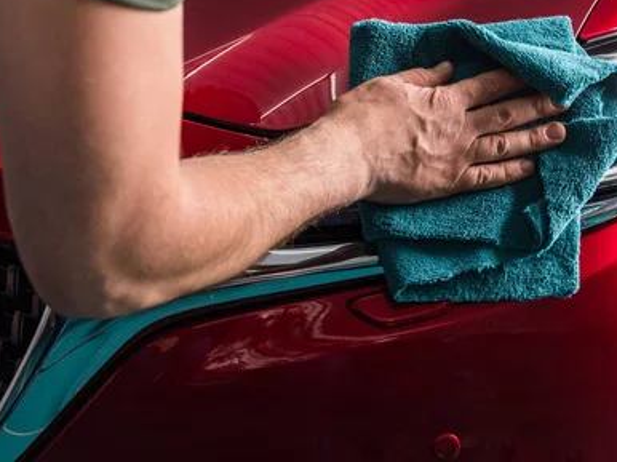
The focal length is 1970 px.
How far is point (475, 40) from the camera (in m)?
1.705
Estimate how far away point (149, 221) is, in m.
1.437
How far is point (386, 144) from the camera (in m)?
1.682
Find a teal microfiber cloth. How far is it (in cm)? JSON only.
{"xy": [513, 213], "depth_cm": 169.4}
